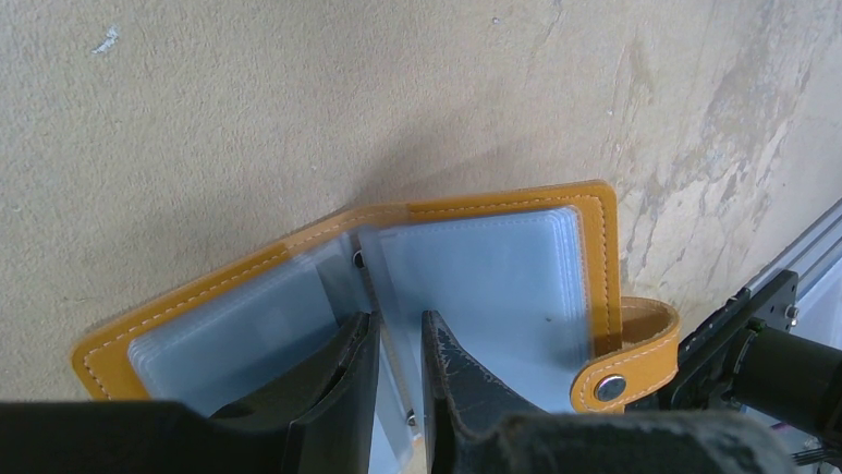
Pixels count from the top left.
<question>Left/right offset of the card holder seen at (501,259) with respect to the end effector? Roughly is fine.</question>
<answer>right 31 mm</answer>
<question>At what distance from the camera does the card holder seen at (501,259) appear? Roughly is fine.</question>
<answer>136 mm</answer>
